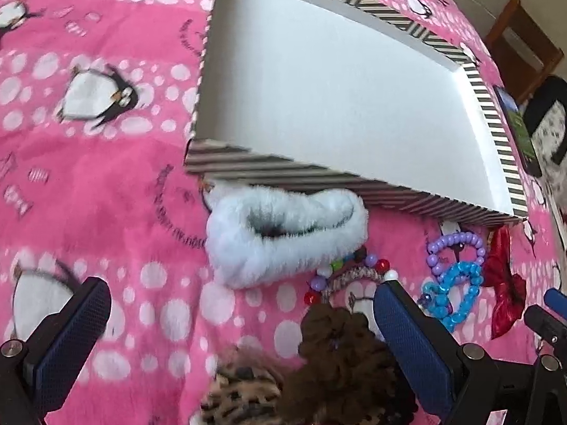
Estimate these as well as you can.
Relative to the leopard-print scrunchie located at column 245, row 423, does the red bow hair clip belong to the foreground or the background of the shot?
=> the background
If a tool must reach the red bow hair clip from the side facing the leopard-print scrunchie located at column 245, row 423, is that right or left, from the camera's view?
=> left
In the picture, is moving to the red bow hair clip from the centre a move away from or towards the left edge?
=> away from
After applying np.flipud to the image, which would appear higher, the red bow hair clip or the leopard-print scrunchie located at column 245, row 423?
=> the leopard-print scrunchie
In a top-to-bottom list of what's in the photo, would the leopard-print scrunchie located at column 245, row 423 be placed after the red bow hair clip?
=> yes
